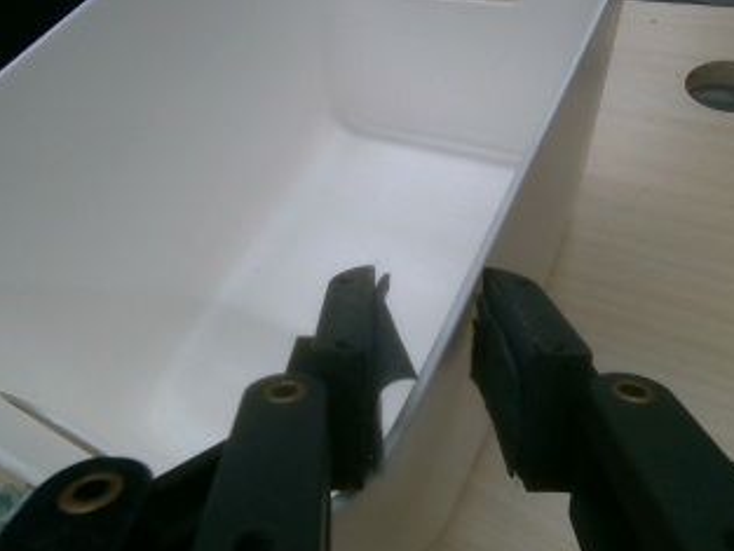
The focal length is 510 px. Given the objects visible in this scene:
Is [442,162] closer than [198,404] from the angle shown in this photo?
No

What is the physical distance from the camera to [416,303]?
25.8 centimetres

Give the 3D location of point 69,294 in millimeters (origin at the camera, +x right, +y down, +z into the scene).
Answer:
(-127, 8, 219)

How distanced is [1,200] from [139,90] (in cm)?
7.4

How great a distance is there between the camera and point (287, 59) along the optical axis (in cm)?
29.0

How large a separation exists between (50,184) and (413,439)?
0.633 feet

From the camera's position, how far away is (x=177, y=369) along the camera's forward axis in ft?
0.838

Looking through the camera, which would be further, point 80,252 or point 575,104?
point 80,252

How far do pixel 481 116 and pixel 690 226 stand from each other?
0.409 ft

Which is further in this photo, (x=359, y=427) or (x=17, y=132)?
(x=17, y=132)

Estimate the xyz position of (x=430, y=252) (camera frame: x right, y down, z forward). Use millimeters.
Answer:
(34, -13, 274)

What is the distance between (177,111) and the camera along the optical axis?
247mm

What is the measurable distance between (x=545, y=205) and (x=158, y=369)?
195 mm

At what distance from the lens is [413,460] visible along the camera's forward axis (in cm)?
9.5

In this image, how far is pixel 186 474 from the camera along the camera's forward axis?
6.5 centimetres

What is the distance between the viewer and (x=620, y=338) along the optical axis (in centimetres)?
23.3

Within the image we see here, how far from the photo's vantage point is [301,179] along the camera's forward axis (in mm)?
312

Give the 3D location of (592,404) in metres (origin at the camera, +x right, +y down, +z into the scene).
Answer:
(0.030, 0.017, 0.068)

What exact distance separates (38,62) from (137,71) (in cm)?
4.2

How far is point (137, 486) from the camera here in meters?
0.058

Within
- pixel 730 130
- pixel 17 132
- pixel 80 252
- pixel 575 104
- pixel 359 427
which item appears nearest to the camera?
pixel 359 427

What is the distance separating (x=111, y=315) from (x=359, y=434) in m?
0.199

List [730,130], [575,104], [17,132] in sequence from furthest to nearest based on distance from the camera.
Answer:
[730,130], [17,132], [575,104]
